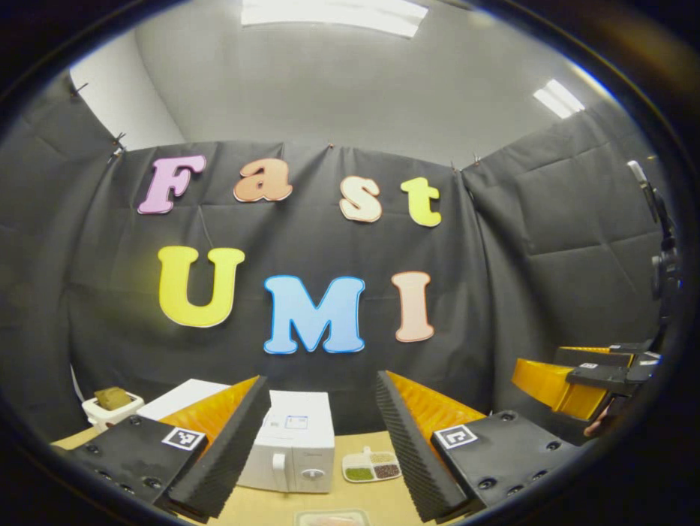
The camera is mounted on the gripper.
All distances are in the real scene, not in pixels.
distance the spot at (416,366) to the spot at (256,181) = 43.7 inches
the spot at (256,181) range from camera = 36.4 inches
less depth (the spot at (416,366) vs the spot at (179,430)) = the spot at (179,430)
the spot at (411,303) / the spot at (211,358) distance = 31.9 inches
